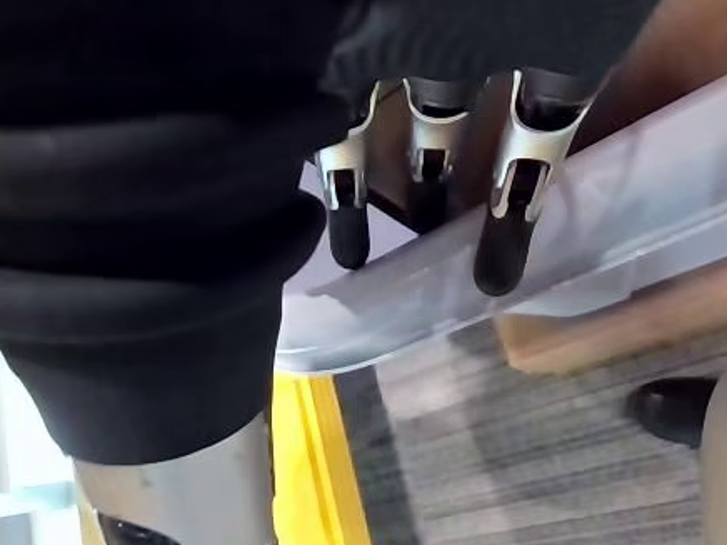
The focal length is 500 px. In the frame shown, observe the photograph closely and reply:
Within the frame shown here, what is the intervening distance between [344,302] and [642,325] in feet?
1.171

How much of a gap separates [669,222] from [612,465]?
50.5 centimetres

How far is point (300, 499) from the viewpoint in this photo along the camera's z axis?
1.630 feet

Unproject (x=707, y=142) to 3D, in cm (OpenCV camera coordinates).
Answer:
(8.0, -3.0, 12.4)

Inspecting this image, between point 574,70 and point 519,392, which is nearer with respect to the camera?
point 574,70

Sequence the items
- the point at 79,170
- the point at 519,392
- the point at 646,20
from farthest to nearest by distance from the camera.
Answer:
1. the point at 519,392
2. the point at 646,20
3. the point at 79,170

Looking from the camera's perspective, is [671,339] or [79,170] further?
[671,339]

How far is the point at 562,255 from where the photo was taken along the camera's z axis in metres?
0.140

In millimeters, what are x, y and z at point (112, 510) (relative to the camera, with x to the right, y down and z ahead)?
(-32, 30, 60)

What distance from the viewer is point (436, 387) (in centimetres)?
66.8

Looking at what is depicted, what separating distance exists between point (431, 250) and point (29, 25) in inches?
4.54

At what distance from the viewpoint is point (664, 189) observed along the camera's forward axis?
128 mm

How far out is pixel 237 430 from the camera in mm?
63

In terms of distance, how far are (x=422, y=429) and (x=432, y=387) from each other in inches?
2.31

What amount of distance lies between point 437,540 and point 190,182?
2.256 feet

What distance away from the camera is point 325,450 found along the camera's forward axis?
53.4 centimetres

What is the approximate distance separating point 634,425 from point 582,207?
50.2 cm

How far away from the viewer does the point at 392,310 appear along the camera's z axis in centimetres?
15.0

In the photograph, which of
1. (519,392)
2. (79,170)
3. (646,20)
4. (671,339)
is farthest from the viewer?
(519,392)

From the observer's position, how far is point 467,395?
2.107 ft

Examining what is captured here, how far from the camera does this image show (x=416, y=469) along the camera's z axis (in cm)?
66.0

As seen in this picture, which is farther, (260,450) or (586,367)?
(586,367)

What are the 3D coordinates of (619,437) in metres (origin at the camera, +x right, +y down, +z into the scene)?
(0.280, 0.181, 0.541)
